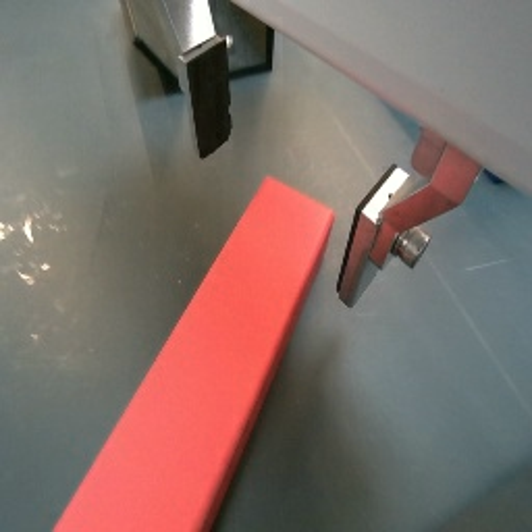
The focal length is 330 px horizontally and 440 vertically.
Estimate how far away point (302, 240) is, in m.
0.153
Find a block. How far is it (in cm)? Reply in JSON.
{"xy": [171, 458], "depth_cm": 10.8}
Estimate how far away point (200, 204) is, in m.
0.197
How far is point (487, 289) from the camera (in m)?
0.177
